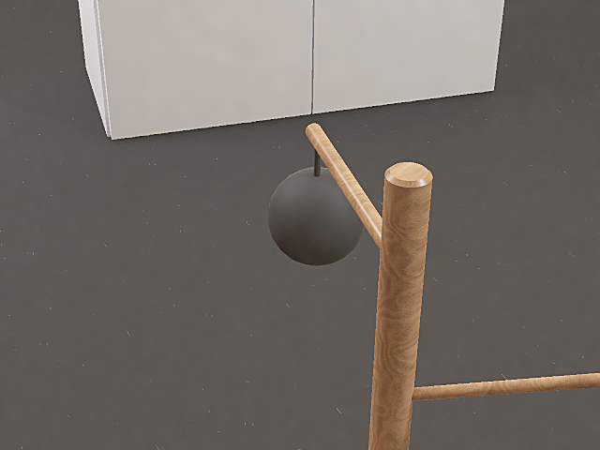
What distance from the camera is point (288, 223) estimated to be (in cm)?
55.6

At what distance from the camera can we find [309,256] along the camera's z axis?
1.843ft

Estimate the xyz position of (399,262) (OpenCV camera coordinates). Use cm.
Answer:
(4.3, 1.6, 44.6)

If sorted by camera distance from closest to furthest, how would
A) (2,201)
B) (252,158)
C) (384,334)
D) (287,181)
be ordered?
(384,334)
(287,181)
(2,201)
(252,158)

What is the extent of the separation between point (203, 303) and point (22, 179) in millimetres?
321

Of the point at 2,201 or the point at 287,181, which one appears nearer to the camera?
the point at 287,181

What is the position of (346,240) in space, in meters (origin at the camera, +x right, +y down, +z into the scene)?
(0.025, 0.008, 0.560)

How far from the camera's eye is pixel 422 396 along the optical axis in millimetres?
493

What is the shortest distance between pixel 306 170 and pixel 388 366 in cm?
13.8

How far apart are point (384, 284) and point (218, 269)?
0.571m

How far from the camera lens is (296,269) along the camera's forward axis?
1.016 metres

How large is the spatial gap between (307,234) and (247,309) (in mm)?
417

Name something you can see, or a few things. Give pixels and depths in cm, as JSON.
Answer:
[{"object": "ball", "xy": [313, 218], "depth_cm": 55.1}]

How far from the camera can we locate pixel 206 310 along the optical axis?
3.144 feet

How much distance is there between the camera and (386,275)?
454 millimetres

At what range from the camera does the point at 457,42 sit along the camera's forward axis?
1310 millimetres

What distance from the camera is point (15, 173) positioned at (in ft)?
3.848

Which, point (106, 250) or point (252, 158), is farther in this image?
point (252, 158)
